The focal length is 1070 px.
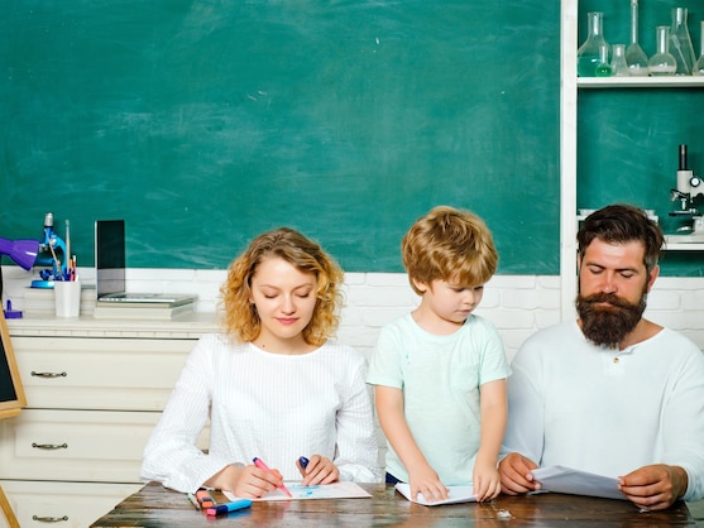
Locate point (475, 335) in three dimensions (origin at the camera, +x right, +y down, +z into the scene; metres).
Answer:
(0.26, 0.15, 2.24)

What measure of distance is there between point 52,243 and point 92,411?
2.15 ft

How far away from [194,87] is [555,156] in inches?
52.5

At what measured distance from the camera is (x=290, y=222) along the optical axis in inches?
154

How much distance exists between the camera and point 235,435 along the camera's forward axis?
2445 millimetres

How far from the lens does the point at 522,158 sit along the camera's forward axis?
150 inches

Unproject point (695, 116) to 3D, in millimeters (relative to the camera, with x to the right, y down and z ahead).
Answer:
(1203, -515, 3775)

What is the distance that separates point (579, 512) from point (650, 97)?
218 cm

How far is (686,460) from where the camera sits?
90.3 inches

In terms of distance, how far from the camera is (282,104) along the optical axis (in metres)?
3.91

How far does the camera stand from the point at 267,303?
7.85ft

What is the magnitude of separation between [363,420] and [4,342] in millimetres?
1520

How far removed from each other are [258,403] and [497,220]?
1651 mm

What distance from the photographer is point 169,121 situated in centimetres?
395

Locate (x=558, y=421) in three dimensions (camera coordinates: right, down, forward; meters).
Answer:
(0.49, 0.38, 2.58)

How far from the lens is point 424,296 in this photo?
7.44 ft

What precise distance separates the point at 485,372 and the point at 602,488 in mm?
337

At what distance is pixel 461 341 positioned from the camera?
2240mm
